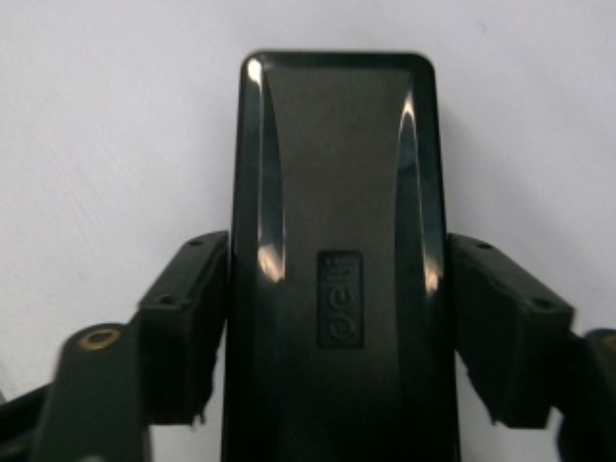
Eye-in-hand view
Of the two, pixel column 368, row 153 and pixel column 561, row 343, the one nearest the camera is pixel column 561, row 343.
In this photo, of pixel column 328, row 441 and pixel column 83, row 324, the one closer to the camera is pixel column 328, row 441.
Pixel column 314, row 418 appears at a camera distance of 75 millimeters.
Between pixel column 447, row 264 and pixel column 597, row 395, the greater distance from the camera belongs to pixel column 447, row 264.
